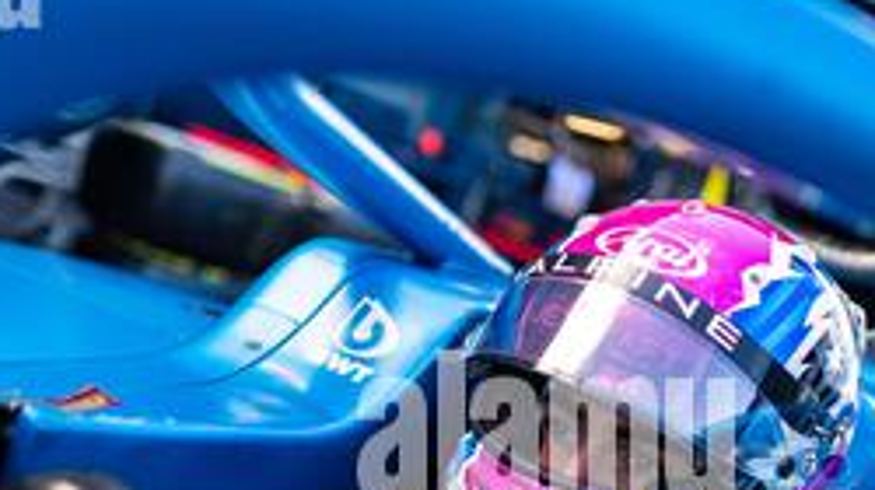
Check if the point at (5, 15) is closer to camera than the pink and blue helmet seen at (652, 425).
Yep
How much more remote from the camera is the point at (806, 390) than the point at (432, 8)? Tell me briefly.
The gap is 0.476 meters.
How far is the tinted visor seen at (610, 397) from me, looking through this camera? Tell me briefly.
About 0.992 meters.
